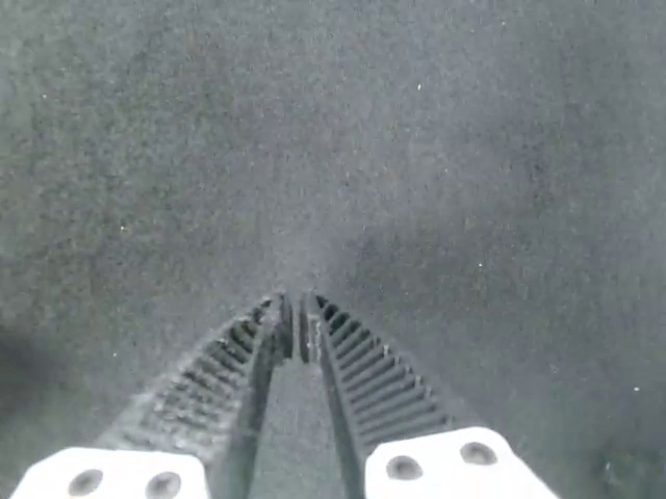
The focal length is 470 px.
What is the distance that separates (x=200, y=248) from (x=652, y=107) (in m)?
0.193

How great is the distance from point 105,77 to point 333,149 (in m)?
0.093

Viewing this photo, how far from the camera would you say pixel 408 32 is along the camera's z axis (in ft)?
0.631

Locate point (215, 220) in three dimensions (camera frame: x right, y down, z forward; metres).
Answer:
(-0.043, -0.008, 0.183)

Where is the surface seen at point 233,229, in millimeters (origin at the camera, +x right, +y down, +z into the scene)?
(-36, -5, 182)

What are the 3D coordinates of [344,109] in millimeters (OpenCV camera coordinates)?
(7, -54, 191)

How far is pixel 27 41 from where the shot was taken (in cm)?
18.5

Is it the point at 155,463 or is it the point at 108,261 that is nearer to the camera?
the point at 155,463

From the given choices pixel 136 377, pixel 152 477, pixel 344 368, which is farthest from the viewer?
pixel 136 377

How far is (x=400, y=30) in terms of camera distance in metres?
0.192

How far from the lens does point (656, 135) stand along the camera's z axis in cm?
19.4

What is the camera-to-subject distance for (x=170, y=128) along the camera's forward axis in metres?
0.186

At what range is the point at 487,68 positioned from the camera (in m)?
0.194

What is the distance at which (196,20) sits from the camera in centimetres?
18.8

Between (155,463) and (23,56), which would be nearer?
(155,463)

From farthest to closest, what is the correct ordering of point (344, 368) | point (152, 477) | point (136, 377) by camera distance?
point (136, 377)
point (344, 368)
point (152, 477)

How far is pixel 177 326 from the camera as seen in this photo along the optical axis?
177 millimetres

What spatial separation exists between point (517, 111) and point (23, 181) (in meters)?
0.197

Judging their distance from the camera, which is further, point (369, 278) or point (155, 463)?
point (369, 278)

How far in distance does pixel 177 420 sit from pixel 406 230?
0.395ft

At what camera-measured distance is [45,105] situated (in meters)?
0.183

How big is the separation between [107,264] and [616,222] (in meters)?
0.199

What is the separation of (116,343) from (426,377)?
128 mm
